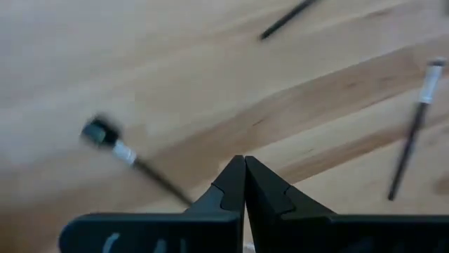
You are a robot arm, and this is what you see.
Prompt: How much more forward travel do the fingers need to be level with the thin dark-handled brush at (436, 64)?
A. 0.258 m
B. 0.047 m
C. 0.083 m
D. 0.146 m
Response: D

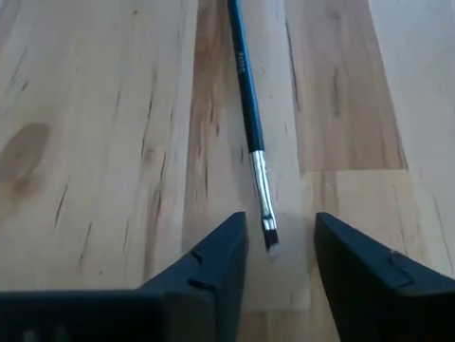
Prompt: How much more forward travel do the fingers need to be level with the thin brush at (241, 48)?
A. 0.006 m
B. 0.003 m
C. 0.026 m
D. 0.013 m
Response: C

